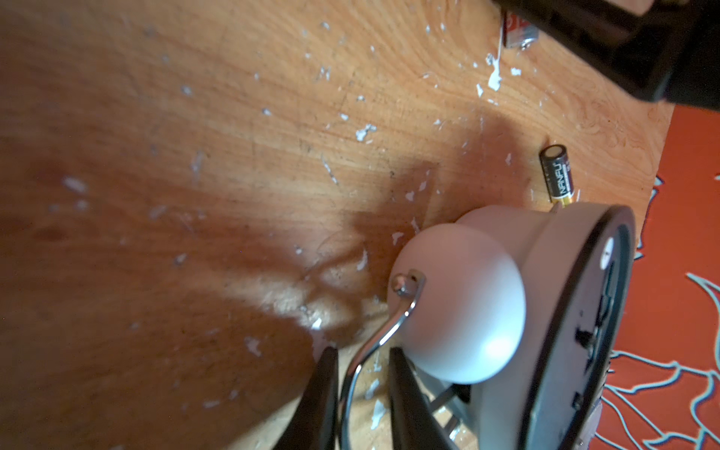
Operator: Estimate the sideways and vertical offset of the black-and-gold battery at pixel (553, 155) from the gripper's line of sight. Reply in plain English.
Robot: Translate 12.0 cm to the right and 4.9 cm up.
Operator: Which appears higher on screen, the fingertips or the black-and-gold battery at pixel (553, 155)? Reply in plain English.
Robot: In the shot, the black-and-gold battery at pixel (553, 155) appears higher than the fingertips.
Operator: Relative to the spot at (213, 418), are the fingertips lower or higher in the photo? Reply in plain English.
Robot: In the photo, the fingertips appear higher than the spot at (213, 418).
